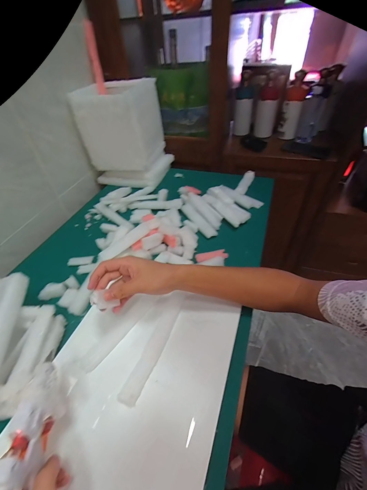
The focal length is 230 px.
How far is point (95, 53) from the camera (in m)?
0.713
